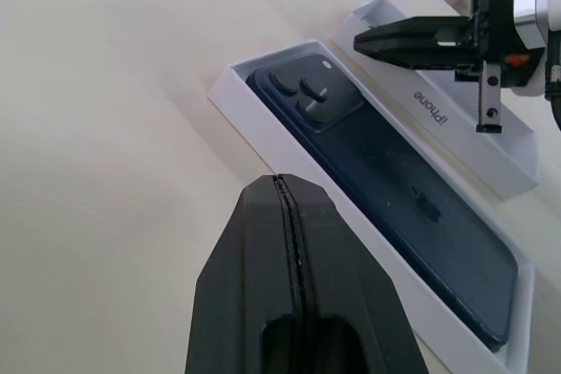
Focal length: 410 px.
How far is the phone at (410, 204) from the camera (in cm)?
18.6
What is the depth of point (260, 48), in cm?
26.6
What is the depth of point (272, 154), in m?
0.190
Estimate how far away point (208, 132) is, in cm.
19.6
